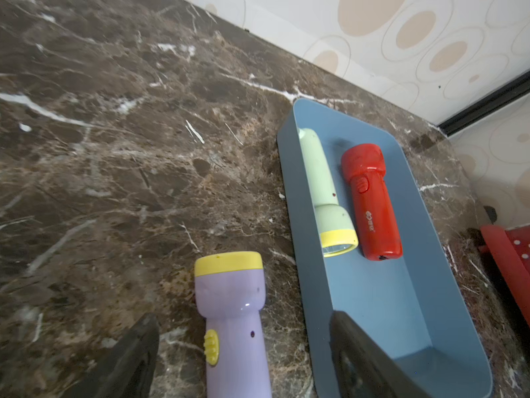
The lilac flashlight located at (229,274) or the pale green flashlight located at (337,234) — which is the hand nearer to? Reply in plain English.

The lilac flashlight sits closer.

